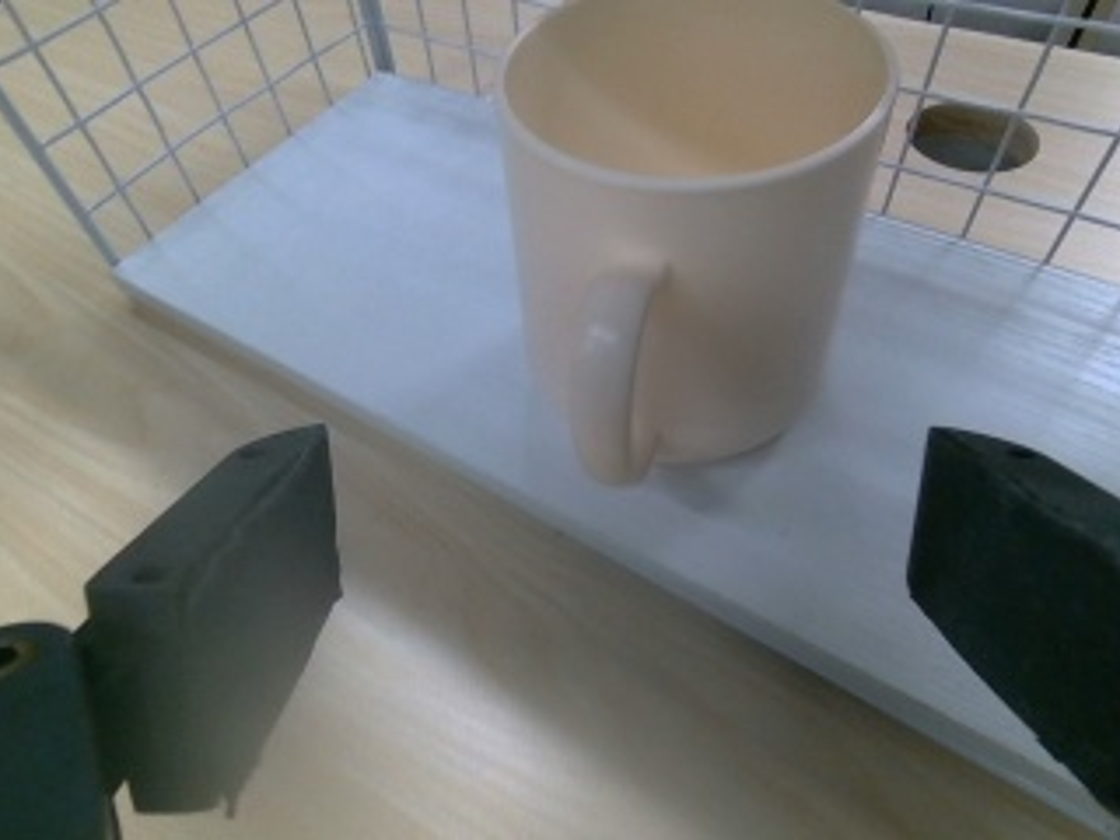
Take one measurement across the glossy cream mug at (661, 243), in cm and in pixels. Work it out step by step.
Actual span ≈ 7.0 cm
Endpoints: (516, 243), (852, 243)
Span in pixels = 852 - 516 = 336 px
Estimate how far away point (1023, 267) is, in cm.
23.6
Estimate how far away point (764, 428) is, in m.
0.190
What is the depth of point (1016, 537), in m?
0.080
